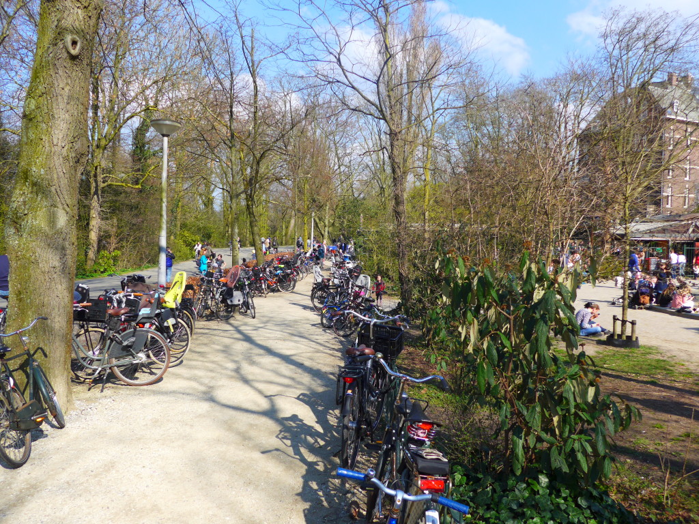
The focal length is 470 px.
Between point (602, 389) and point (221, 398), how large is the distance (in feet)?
15.6

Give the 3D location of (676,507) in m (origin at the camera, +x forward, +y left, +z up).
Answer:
(3.19, -2.20, -1.65)

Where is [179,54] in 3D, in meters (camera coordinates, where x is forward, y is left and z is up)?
(17.06, 6.11, 7.46)

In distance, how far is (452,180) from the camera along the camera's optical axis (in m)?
11.5

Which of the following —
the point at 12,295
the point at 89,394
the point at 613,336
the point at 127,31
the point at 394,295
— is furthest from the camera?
the point at 127,31

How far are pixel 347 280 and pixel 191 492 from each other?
8.72 metres

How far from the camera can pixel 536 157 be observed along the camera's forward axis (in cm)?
589

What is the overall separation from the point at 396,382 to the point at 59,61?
14.4 feet

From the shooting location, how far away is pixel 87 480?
357 centimetres

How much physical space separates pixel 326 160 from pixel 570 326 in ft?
106

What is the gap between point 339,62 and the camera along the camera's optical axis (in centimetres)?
984

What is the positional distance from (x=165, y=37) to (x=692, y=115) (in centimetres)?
1974

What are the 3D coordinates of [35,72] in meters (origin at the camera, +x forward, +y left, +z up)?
(4.57, 3.03, 1.83)

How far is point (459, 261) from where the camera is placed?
126 inches

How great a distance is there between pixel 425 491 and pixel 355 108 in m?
8.95

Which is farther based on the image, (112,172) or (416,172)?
(112,172)

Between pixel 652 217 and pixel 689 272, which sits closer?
pixel 652 217

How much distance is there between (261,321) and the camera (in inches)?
415

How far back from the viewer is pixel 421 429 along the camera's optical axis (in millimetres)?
2836

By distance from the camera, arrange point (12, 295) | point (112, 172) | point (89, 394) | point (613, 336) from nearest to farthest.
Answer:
point (12, 295) → point (89, 394) → point (613, 336) → point (112, 172)

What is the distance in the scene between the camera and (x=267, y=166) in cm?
2469

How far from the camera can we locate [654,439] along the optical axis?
4.48 metres

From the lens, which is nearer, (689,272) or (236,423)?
(236,423)
